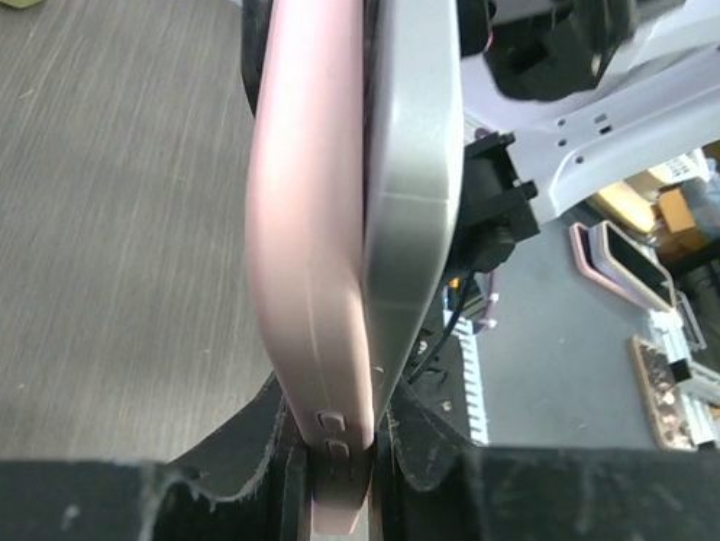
Between the point at (574, 305) and the point at (55, 277), the more distant from the lens is the point at (574, 305).
The point at (355, 95) appears at a camera distance of 6.7 cm.
The point at (503, 383) sits 54.7 cm from the camera.
The camera sees the point at (584, 115) at a depth of 41.8 cm.
